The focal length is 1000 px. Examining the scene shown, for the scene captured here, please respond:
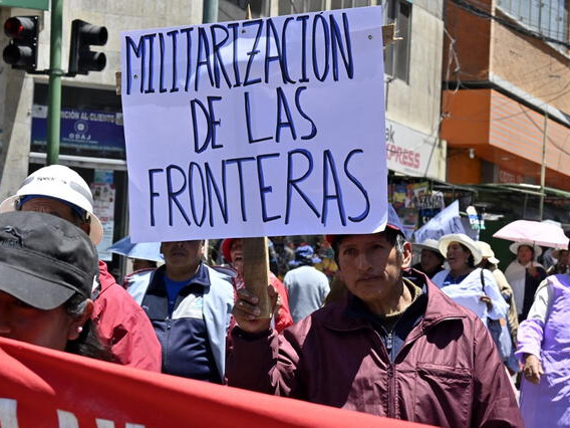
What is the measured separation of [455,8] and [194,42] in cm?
2236

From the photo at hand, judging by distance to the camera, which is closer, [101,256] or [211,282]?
[211,282]

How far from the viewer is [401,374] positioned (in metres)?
3.30

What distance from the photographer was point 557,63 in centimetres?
2991

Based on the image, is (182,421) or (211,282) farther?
(211,282)

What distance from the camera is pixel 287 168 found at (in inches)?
131

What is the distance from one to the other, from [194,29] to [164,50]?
0.13m

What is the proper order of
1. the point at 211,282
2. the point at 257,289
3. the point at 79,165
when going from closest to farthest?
1. the point at 257,289
2. the point at 211,282
3. the point at 79,165

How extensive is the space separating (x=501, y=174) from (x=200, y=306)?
22.5m

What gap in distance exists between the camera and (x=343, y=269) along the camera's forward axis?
11.7 feet

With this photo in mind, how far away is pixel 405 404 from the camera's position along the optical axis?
3.25 m

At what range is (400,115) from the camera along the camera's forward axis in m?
21.6

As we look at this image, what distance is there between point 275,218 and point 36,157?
37.6 ft

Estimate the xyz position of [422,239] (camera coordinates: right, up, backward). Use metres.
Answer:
(1.47, -0.27, -10.63)

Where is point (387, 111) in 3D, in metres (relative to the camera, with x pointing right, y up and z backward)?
(2.18, 2.18, -21.14)

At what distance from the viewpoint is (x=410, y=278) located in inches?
147

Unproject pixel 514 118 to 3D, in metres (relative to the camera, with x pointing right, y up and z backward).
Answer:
(5.86, 2.45, -25.52)

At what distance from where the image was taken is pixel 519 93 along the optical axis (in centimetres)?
2651

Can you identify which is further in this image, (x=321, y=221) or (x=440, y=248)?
(x=440, y=248)

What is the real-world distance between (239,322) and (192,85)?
3.02 ft

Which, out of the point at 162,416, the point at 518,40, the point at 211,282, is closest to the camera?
the point at 162,416

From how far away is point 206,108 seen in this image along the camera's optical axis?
3.47 m

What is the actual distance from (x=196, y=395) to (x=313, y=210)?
3.76ft
